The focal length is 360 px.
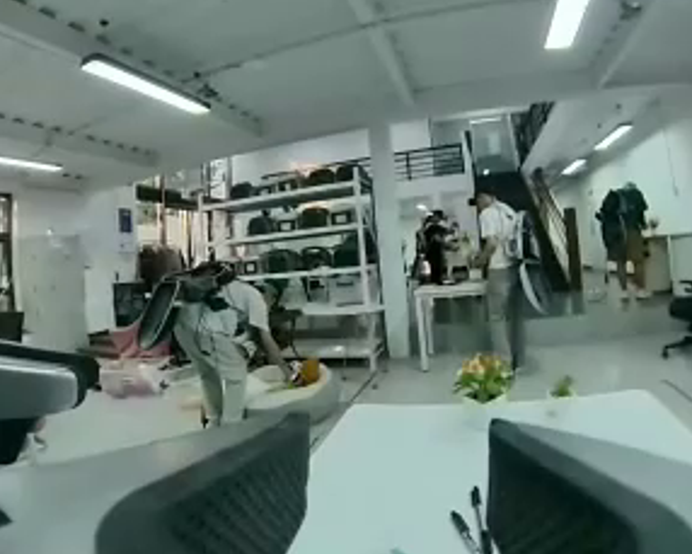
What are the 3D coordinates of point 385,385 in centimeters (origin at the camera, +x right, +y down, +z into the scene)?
(32.4, 92.0, 302.6)

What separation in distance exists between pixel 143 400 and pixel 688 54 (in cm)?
610.7

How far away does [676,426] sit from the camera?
49.9cm

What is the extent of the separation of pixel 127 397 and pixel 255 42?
10.892 ft

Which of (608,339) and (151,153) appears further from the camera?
(151,153)

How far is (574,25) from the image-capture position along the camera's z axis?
5.528 ft

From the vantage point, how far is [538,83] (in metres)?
3.10

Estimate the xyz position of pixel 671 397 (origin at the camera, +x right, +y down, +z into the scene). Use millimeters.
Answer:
(2058, 829, 1784)

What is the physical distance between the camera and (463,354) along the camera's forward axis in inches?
141.80

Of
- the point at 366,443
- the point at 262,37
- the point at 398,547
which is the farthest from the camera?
the point at 262,37

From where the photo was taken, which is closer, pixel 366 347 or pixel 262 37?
pixel 262 37

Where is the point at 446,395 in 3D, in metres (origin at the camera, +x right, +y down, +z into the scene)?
(0.746, 0.910, 2.660)

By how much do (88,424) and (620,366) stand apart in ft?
14.07

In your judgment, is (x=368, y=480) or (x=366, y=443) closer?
(x=368, y=480)

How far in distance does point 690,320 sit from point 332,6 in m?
3.75

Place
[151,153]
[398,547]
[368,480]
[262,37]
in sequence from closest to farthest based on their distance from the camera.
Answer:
[398,547], [368,480], [262,37], [151,153]

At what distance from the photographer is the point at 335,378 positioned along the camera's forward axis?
9.136 ft

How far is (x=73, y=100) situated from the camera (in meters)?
2.98

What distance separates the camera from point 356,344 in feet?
12.25

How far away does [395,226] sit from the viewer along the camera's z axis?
3841mm

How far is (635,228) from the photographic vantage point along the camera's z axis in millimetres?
3473

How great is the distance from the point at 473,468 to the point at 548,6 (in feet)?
9.79

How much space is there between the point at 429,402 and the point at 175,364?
2591mm
